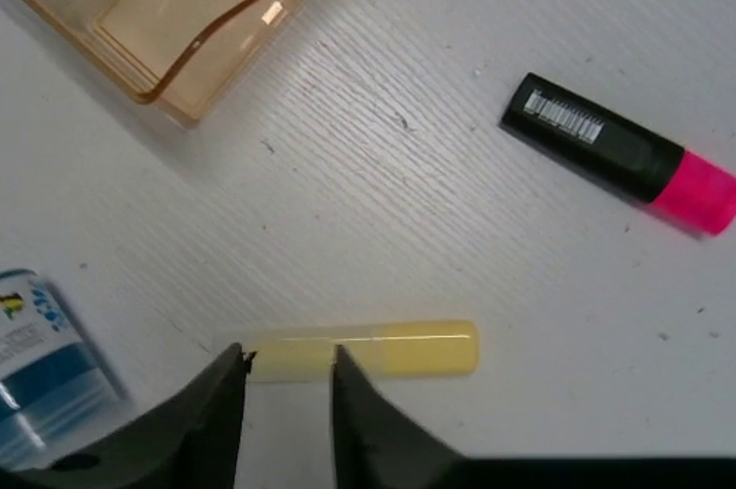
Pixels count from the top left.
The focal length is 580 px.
Input: If the end effector travels 8.6 centimetres straight along where it's pointed, does it stop short of the amber bin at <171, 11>?
Output: yes
Input: Along the approach direction, how far is the pink-capped marker at <640, 165> past the fingertips? Reply in plain English.
Output: Only counting the approach direction, the pink-capped marker at <640, 165> is forward of the fingertip plane by 11.1 centimetres.
Input: lateral offset of the amber bin from the end effector's fingertips. Reply in plain English.
Output: I need to move sideways to line up with the amber bin, and the move is 5.9 centimetres left.
